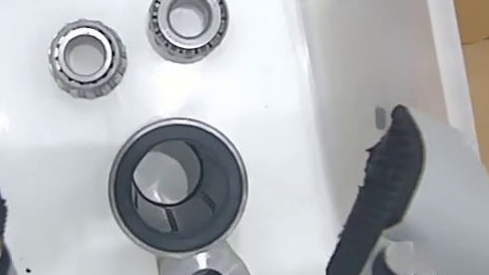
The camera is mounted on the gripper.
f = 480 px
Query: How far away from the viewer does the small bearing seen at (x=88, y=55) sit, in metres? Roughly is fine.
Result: 0.24
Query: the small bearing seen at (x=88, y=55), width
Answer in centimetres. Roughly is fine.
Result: 4
